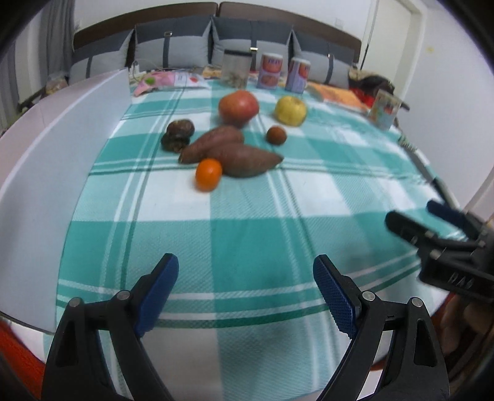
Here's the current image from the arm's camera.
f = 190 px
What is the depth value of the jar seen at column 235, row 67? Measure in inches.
~17.3 inches

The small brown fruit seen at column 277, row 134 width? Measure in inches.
~1.2 inches

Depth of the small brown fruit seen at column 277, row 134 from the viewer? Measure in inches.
~10.6 inches

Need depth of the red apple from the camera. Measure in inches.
~10.4 inches

